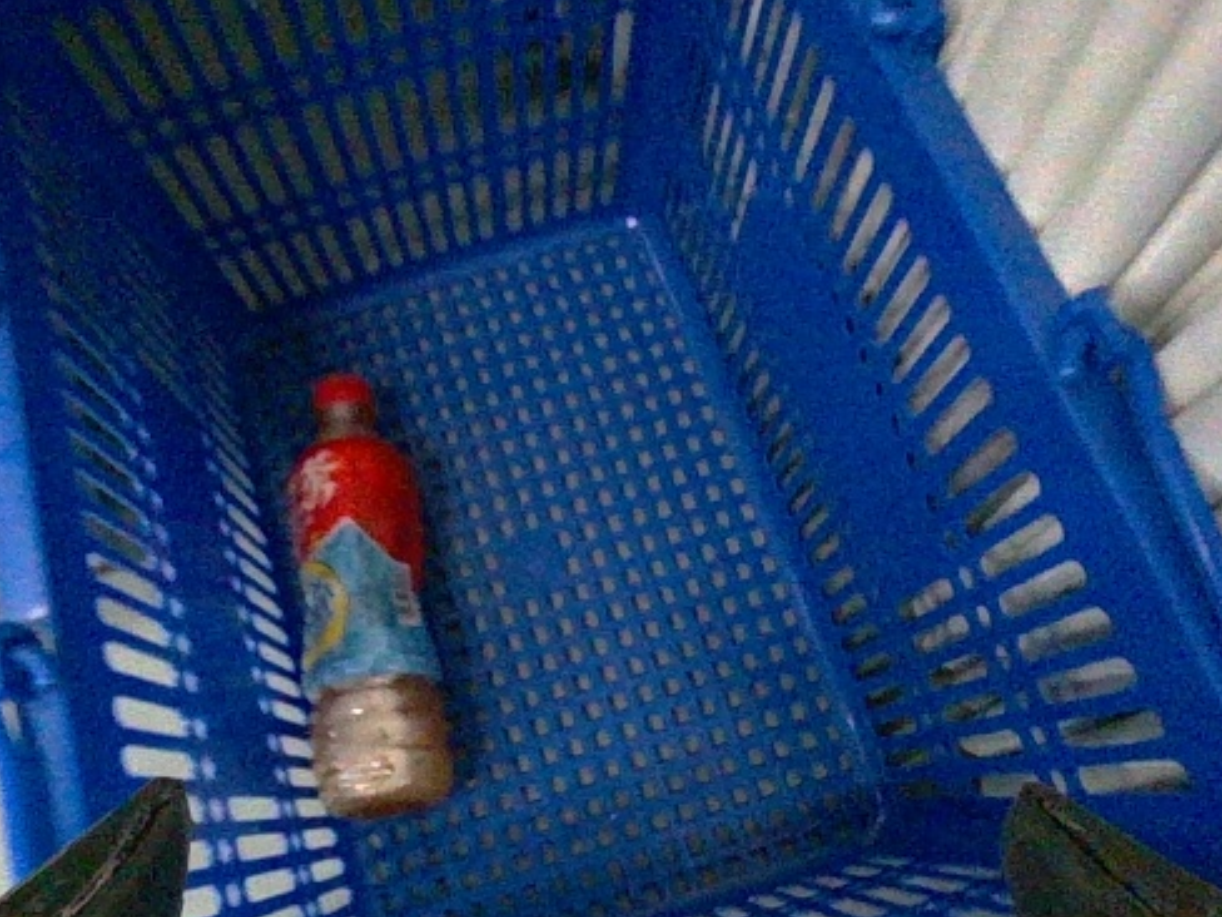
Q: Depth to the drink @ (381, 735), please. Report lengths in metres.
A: Approx. 0.449 metres
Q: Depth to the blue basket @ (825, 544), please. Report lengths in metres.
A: Approx. 0.488 metres
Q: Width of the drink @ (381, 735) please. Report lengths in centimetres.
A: Approx. 5.4 centimetres
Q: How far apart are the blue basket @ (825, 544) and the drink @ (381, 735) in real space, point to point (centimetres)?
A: Approx. 23.3 centimetres
